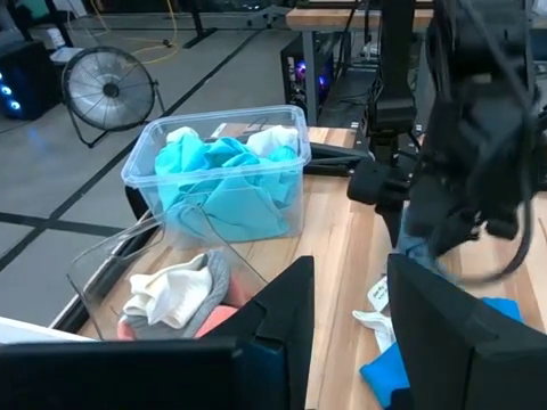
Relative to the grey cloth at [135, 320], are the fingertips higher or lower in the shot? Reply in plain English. The fingertips are higher in the shot.
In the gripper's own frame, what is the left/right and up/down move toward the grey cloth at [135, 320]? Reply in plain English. The in-plane displacement from the gripper axis to the grey cloth at [135, 320] amounts to 8.3 in left and 7.5 in down.
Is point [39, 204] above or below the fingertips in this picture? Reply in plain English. In the picture, point [39, 204] is above the fingertips.
